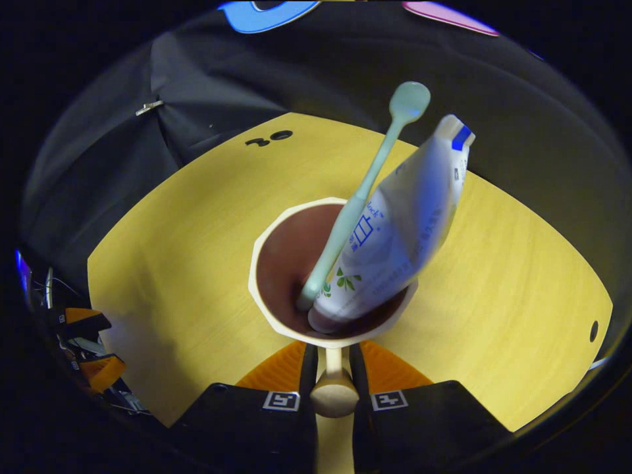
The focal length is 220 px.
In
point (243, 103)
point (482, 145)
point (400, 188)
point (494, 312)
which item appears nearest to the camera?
point (400, 188)

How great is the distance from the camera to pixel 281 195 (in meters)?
0.33

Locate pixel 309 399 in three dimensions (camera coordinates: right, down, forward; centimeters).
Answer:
(-0.5, 7.5, 6.3)

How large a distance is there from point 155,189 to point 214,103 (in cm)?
41.4

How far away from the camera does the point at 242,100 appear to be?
527 mm

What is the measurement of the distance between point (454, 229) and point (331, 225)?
0.21 meters

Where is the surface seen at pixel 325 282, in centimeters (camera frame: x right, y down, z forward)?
(0.5, 2.9, 11.8)

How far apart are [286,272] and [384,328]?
7.3cm

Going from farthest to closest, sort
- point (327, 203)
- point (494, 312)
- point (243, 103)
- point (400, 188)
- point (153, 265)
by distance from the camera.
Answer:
1. point (243, 103)
2. point (153, 265)
3. point (494, 312)
4. point (327, 203)
5. point (400, 188)

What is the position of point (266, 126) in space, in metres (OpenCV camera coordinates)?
(-0.152, -0.370, 0.537)

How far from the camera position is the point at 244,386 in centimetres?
7.1

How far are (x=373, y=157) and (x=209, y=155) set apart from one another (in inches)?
16.67

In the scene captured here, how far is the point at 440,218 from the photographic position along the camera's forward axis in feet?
0.19

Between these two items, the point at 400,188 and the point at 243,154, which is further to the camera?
the point at 243,154

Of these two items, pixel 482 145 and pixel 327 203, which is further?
pixel 482 145

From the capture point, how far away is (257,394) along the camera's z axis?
6.3cm

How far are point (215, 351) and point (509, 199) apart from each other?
0.51m

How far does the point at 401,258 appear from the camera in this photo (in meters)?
0.07

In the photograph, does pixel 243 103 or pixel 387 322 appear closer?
pixel 387 322

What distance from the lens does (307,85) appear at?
37.7 cm

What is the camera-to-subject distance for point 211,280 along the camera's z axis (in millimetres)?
252

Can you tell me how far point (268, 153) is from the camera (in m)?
0.42

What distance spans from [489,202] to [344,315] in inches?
12.88
